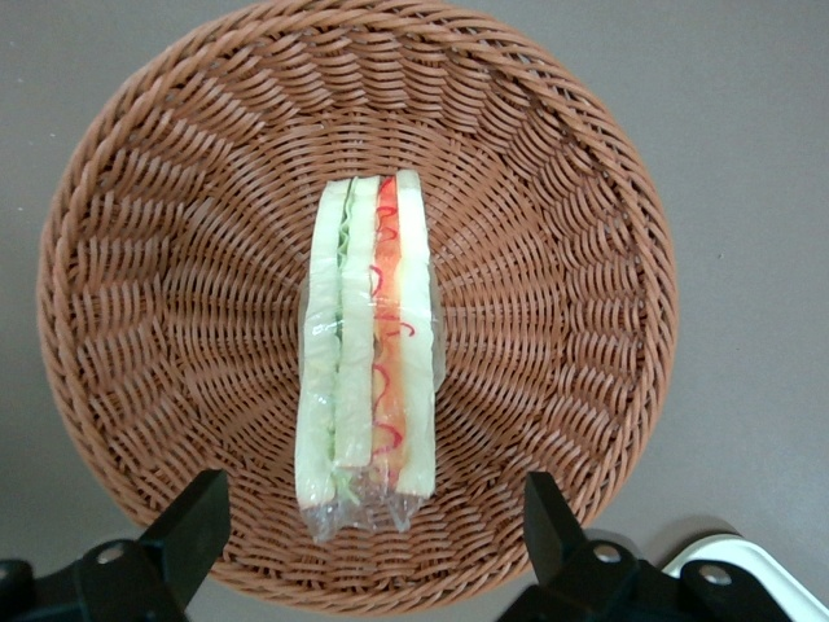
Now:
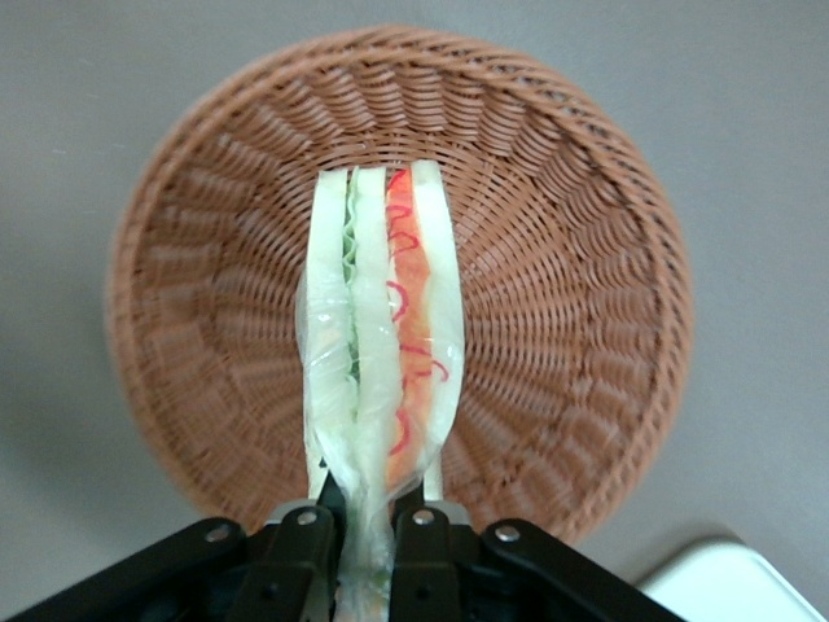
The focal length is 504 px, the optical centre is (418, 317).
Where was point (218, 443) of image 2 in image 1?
[172, 457]
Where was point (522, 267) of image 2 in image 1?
[496, 249]
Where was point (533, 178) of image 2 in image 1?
[502, 155]
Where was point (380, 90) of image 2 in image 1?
[336, 60]
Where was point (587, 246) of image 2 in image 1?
[562, 225]
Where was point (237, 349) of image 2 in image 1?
[192, 352]
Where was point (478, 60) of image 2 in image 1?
[439, 21]
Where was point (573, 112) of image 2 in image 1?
[541, 74]
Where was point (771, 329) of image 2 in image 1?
[754, 307]
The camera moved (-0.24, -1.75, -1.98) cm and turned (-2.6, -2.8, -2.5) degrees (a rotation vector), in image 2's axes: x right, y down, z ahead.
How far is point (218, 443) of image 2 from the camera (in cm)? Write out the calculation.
Same point in image 1: (172, 457)
Lens distortion: small
Corrected for the turn = (172, 457) rotated by (2.6, 2.8, 2.5) degrees = (199, 420)
Disparity in y = 420 - 443 = -23 px
Pixels from centre = 420 - 317 = 103 px
Depth = (focal length * move down - pixels from centre * move ahead) / disparity = (504 * (-1.75) - 103 * (-1.98)) / (-23) = (-882 - (-203.94)) / (-23) = -678.06 / (-23) = 29.5 cm
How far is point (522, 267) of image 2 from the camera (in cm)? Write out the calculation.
Same point in image 1: (496, 249)
Lens distortion: small
Corrected for the turn = (496, 249) rotated by (2.6, 2.8, 2.5) degrees = (526, 229)
Disparity in y = 229 - 267 = -38 px
Pixels from centre = 229 - 317 = -88 px
Depth = (focal length * move down - pixels from centre * move ahead) / disparity = (504 * (-1.75) - (-88) * (-1.98)) / (-38) = (-882 - 174.24) / (-38) = -1056.24 / (-38) = 27.8 cm
